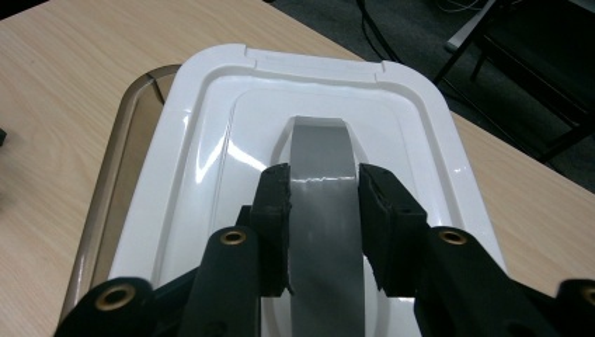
Next: the spot at (539, 216) or the spot at (17, 319), which is closer to the camera? -> spot at (17, 319)
Next: the spot at (491, 122) or the spot at (263, 208), which is closer to the camera? -> spot at (263, 208)
Next: the spot at (581, 157) or the spot at (540, 25), which is closer to the camera? -> spot at (540, 25)
